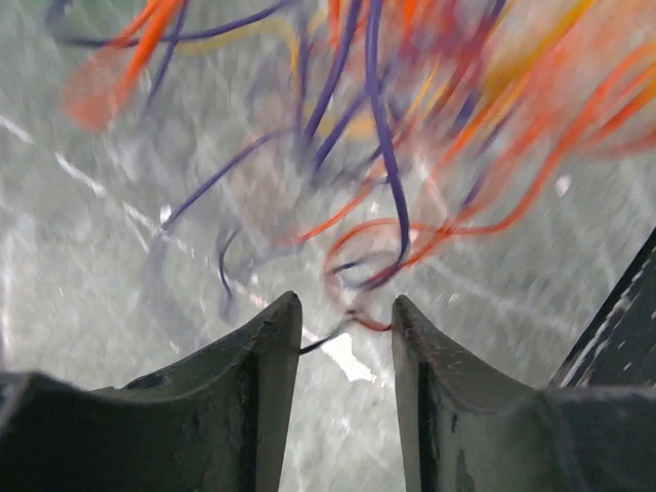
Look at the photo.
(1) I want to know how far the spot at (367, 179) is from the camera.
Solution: 263 millimetres
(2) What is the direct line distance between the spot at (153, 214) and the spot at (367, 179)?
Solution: 123 millimetres
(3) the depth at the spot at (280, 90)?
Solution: 257 millimetres
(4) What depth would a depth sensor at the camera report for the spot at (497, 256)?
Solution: 272 millimetres
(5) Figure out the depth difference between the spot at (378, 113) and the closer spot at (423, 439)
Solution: 187 millimetres
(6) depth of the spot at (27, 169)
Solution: 247 millimetres
